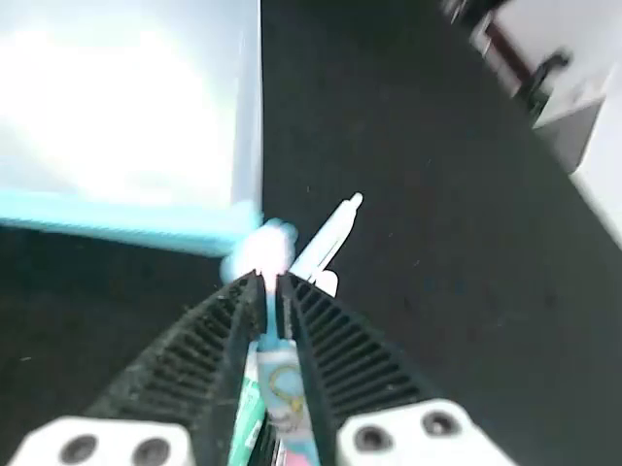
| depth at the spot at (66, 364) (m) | 0.178 |
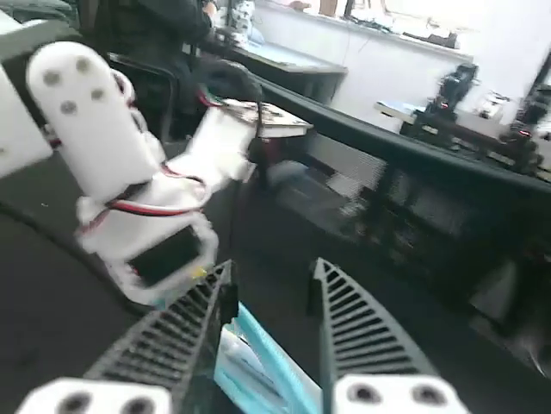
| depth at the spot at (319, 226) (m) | 0.595 |
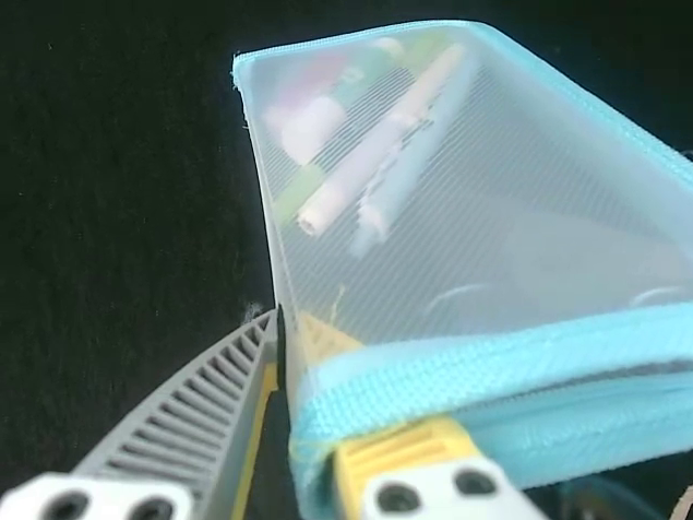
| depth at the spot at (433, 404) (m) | 0.086 |
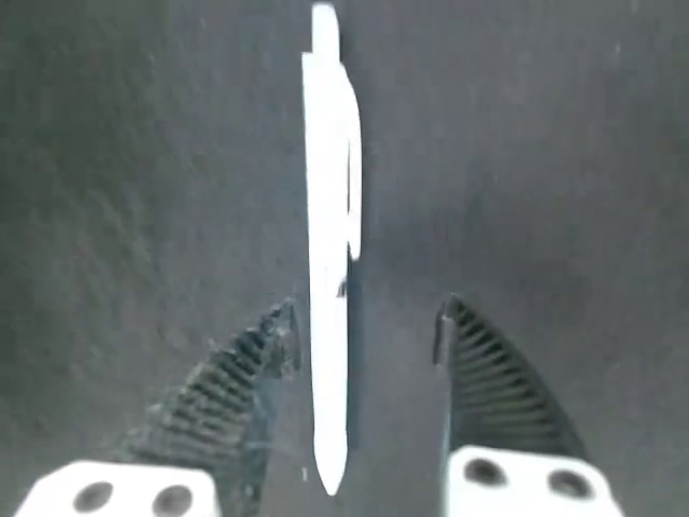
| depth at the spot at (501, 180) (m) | 0.139 |
